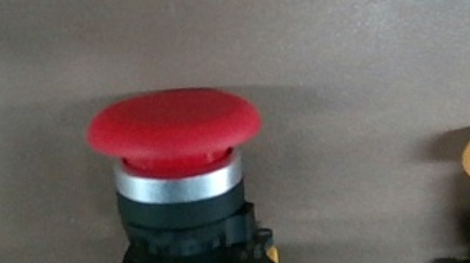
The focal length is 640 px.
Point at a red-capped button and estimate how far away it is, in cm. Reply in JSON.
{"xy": [174, 134], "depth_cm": 13.2}
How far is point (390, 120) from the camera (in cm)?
16.0
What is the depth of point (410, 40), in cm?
15.6
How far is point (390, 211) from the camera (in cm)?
16.5
